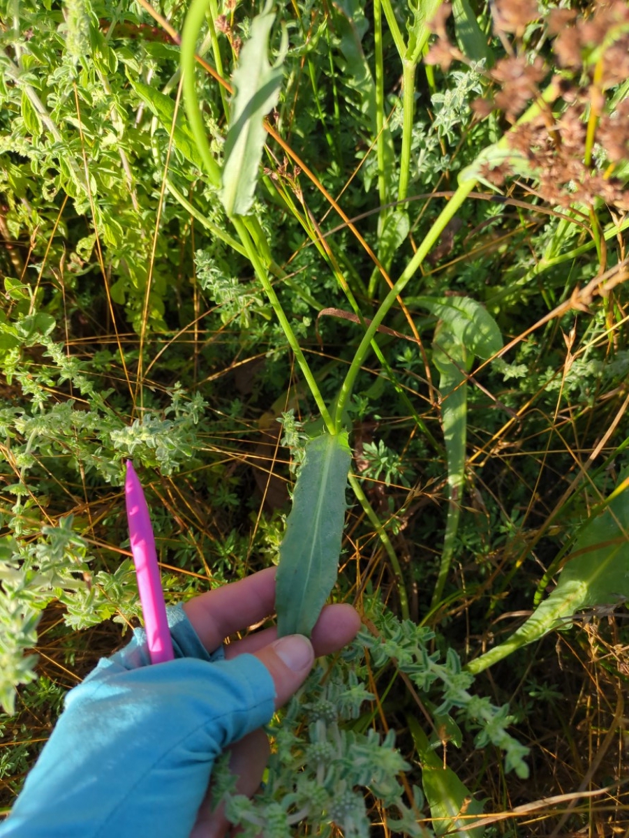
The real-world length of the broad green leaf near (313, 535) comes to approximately 8.8 cm.
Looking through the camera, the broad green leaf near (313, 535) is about 35.9 cm away.
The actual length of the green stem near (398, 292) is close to 12.0 cm.
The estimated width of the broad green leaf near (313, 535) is 2.3 cm.
